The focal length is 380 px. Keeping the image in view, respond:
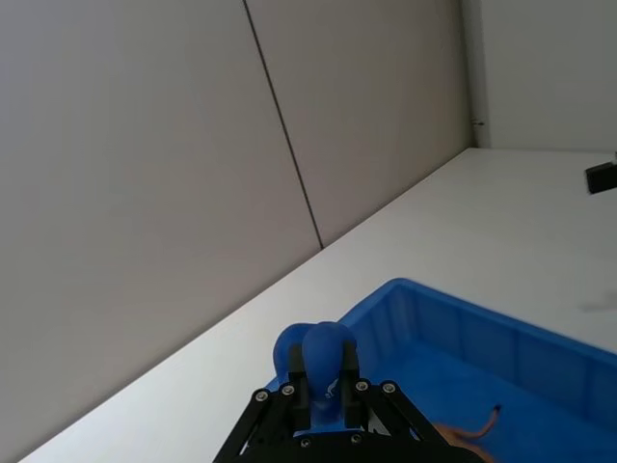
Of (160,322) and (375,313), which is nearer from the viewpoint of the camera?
(375,313)

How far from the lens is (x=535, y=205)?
0.537 m

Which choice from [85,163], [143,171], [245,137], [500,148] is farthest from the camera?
[500,148]

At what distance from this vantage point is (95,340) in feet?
1.363

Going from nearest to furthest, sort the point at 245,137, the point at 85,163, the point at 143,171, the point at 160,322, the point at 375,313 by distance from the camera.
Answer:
the point at 375,313, the point at 85,163, the point at 143,171, the point at 160,322, the point at 245,137

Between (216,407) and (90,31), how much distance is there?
389mm

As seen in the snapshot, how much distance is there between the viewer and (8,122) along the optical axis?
1.115 feet

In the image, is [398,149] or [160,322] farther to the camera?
[398,149]

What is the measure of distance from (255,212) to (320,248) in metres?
0.135

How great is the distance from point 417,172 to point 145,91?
493 mm

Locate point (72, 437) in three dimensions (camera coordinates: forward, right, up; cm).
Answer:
(38.5, -24.3, -21.6)

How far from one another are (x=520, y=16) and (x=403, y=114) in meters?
0.234

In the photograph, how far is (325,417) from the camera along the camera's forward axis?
169 mm

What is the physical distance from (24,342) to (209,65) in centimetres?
35.2

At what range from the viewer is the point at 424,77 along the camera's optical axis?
0.669 metres

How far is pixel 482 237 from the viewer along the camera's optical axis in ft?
1.668

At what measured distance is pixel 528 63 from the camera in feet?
2.071

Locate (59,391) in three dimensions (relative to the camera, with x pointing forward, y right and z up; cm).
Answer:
(39.8, -26.6, -17.5)

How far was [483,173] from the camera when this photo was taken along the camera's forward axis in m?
0.674

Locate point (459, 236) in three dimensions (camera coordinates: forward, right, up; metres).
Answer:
(0.526, 0.207, -0.015)

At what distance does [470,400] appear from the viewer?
309 millimetres

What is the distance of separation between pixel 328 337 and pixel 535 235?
0.419 meters

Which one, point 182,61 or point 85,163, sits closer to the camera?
point 85,163
